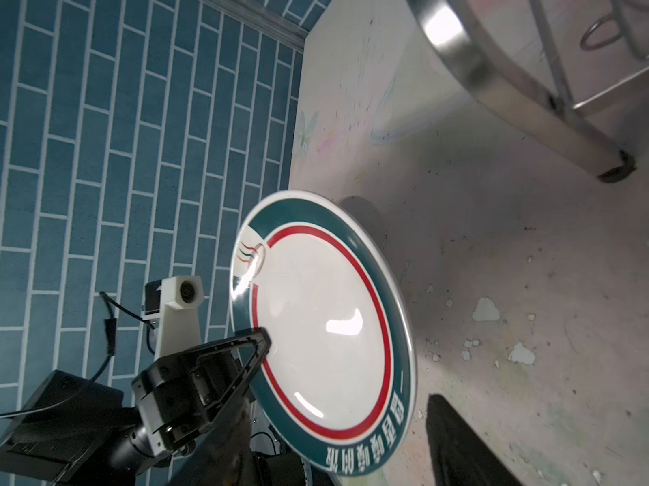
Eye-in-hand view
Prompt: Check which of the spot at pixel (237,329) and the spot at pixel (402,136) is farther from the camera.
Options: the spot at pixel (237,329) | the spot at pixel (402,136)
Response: the spot at pixel (402,136)

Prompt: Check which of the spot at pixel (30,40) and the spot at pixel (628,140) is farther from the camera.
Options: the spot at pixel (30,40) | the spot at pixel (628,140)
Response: the spot at pixel (30,40)

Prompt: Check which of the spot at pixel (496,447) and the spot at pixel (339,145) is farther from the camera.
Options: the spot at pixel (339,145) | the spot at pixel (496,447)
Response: the spot at pixel (339,145)

